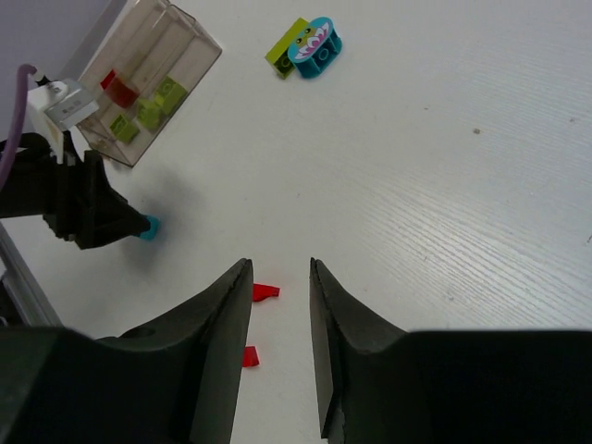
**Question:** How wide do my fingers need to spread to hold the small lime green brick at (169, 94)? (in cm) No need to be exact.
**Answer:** around 4 centimeters

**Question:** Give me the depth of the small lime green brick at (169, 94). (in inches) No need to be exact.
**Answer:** around 21 inches

